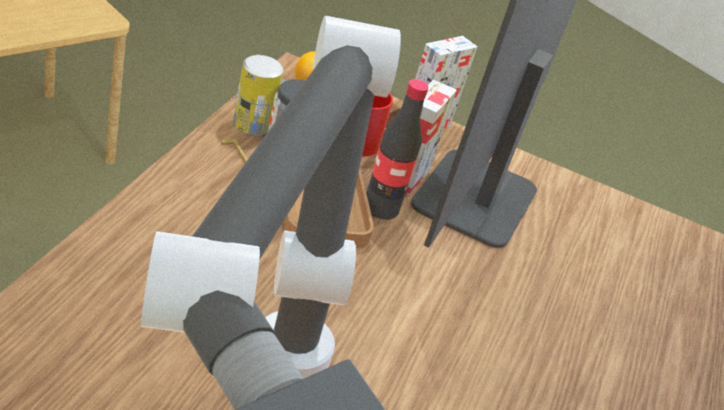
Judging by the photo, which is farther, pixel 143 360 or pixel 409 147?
pixel 409 147

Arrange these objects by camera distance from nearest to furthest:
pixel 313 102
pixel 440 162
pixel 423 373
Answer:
pixel 313 102
pixel 423 373
pixel 440 162

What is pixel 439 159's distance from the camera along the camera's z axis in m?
1.667

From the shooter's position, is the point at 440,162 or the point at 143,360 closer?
the point at 143,360

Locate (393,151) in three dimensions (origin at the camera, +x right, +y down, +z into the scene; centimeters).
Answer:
(4.7, -8.0, 141.8)

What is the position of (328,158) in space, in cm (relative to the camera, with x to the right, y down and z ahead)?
(-3.8, -5.2, 106.8)

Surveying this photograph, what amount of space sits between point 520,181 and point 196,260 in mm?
999

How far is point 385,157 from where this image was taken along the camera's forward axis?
4.696 ft

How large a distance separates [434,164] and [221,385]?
980mm

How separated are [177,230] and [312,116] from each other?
505mm

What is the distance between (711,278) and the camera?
1571 millimetres

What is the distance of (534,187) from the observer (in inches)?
64.87

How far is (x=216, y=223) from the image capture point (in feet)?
2.601

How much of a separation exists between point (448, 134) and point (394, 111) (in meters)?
0.114

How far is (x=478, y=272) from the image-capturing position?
144.2cm

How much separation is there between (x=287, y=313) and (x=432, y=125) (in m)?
0.461

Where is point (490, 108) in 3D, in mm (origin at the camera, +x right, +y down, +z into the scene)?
(171, -129, 1261)

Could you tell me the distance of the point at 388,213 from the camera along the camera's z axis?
1.488 metres

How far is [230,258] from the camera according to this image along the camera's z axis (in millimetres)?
753

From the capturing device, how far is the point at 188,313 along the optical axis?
740 millimetres

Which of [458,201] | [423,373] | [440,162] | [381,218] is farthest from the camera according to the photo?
[440,162]

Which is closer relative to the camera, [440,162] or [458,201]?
[458,201]

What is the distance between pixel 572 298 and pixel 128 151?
1779mm
